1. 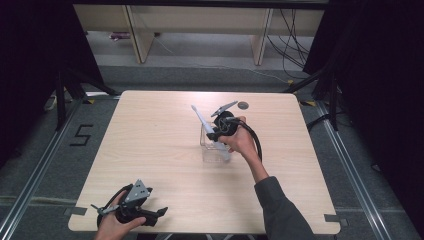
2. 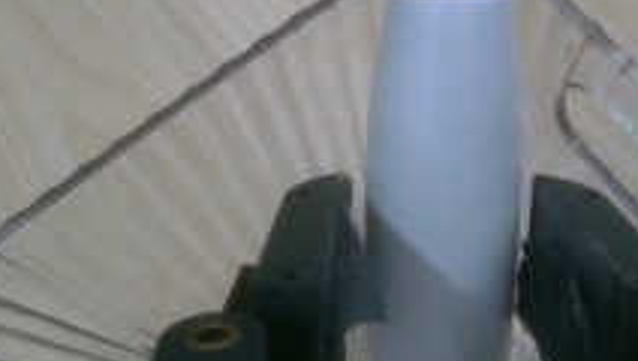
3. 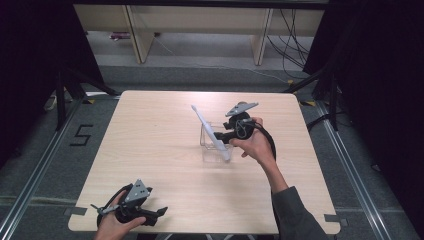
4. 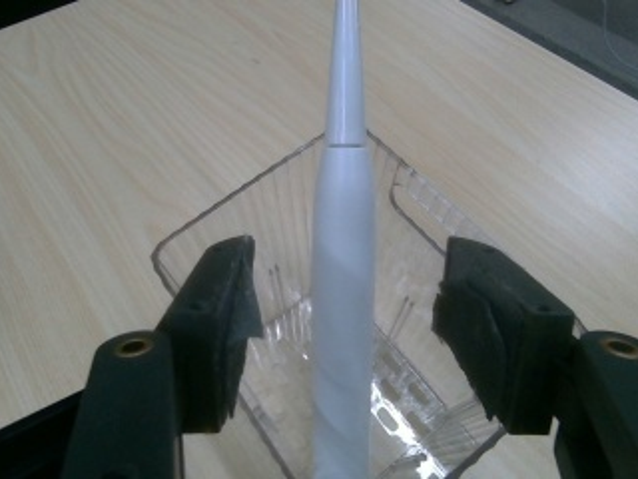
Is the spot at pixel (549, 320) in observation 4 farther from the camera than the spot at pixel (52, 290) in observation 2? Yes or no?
no

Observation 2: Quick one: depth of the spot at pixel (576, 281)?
3.1 inches

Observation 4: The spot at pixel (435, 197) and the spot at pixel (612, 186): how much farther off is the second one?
5.8 inches

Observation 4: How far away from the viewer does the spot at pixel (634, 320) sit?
9.7 inches

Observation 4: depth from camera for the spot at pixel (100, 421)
2.0 inches

